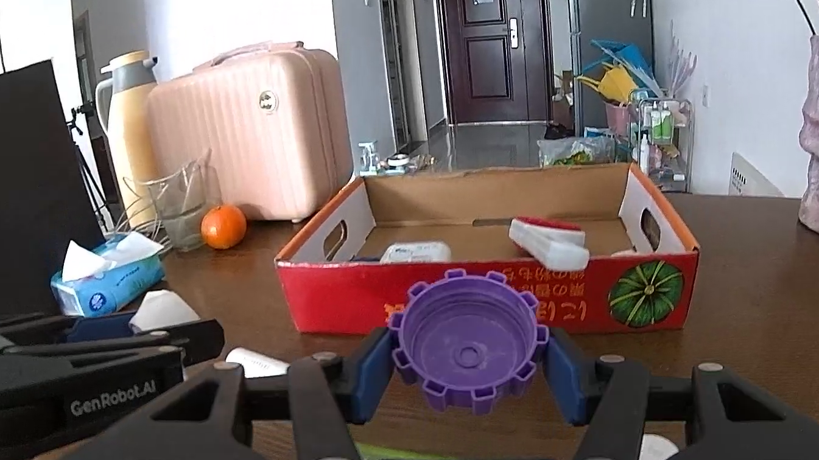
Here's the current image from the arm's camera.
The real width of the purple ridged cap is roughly 46 mm.
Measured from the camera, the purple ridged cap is 146 mm away.
